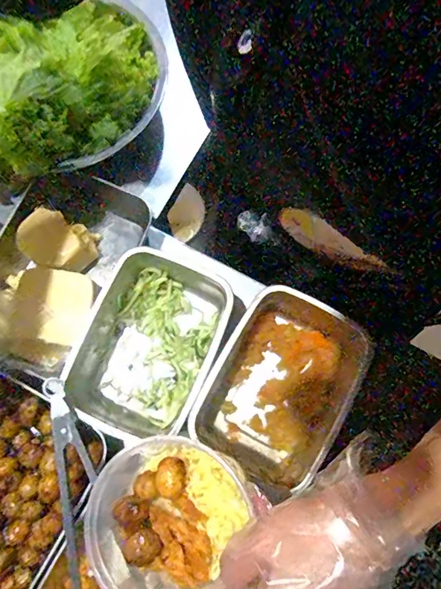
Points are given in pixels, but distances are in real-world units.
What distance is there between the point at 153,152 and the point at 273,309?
0.797 ft

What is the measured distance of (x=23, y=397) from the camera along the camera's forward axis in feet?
1.569

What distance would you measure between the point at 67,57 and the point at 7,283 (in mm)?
263

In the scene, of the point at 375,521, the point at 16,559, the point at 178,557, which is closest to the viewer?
the point at 375,521

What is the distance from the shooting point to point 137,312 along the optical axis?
20.47 inches

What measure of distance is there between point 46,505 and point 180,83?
0.524 metres

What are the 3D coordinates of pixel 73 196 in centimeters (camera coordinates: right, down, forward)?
(-16.9, -11.3, 51.1)

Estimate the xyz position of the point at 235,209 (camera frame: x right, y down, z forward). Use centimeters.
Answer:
(1.7, -9.3, 48.7)

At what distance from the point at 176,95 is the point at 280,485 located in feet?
1.620

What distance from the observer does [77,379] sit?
48.4 centimetres

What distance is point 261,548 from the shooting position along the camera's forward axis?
24.9cm

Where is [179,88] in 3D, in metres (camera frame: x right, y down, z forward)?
(-0.055, -0.273, 0.589)

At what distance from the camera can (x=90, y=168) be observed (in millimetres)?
503

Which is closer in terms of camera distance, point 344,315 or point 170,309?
point 344,315

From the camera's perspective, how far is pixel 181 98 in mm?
594

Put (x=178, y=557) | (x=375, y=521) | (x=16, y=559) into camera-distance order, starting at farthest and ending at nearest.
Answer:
(x=16, y=559) > (x=178, y=557) > (x=375, y=521)

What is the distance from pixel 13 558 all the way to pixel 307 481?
30.8cm

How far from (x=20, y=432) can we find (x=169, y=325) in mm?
198

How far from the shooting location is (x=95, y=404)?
499 millimetres

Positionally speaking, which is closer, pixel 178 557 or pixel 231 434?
pixel 178 557

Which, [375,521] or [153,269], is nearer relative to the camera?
[375,521]

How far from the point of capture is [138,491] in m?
0.341

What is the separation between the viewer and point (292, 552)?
23.9 cm
